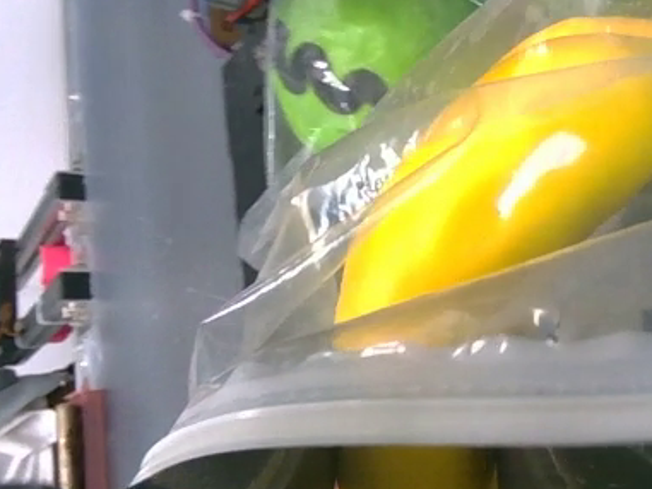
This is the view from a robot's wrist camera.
Input: What is the distance between the camera and pixel (290, 373) in metres? No need to be exact.
Output: 0.11 m
Input: If I'm looking through this camera, how far away is pixel (2, 0) in metres? No need to be exact.
Output: 2.27 m
Input: Is pixel (173, 23) nearer than 0.3 m to the camera or not?
Output: No
Input: How far is pixel (173, 23) from pixel (156, 81) in metres? No need to be exact.
Output: 0.06 m
Input: Calculate the distance from pixel (290, 373) to pixel (171, 274). (Unit: metres) No need to be exact.
Output: 0.48 m
Input: Depth ordering question: pixel (411, 471) in front of pixel (156, 81) relative to the camera?
Output: Yes
